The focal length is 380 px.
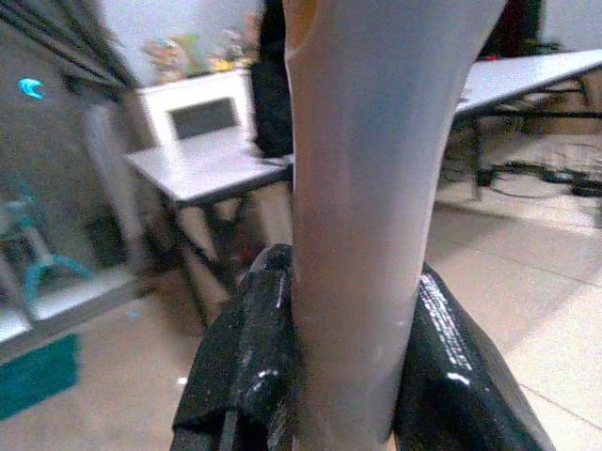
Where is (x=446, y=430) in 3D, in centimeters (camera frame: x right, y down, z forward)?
(2.0, 3.0, 5.5)

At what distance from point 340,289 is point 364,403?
2.2cm

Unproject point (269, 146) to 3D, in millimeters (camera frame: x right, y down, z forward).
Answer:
(-66, -149, 725)

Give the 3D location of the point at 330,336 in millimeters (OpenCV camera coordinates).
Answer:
(4, 18, 61)

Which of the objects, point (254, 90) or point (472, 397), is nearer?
point (472, 397)

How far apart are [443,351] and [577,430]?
99.2 cm

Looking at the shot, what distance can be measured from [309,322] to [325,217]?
19mm

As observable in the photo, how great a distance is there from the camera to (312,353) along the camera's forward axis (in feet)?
0.21

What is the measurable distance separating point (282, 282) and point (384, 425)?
3.2 centimetres

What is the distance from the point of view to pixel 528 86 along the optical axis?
85.8cm

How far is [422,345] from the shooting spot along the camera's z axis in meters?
0.06

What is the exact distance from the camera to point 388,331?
5.9 cm

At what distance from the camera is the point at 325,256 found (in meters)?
0.06

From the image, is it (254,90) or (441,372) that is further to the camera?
(254,90)

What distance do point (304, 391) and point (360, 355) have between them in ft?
0.05

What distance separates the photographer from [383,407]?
0.07 metres

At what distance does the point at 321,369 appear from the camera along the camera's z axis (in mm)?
64

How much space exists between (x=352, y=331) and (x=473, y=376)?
0.71 inches

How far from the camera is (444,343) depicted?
5.6 cm

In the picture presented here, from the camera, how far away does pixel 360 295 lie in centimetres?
5.7

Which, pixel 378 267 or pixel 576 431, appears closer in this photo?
pixel 378 267
